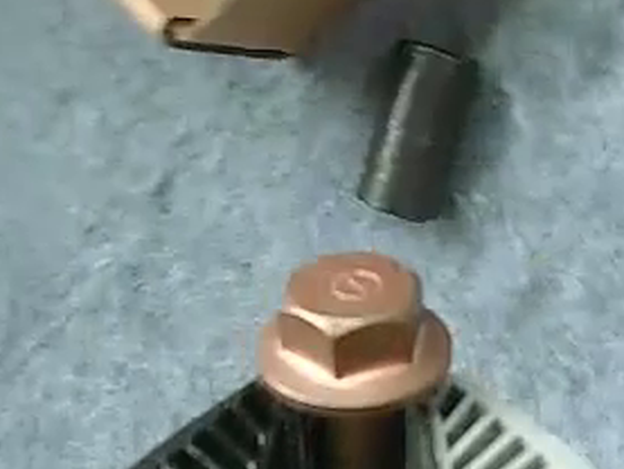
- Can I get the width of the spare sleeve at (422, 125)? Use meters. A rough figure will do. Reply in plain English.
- That'd be about 0.02 m.
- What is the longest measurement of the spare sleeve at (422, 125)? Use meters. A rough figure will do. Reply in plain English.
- Approximately 0.04 m.
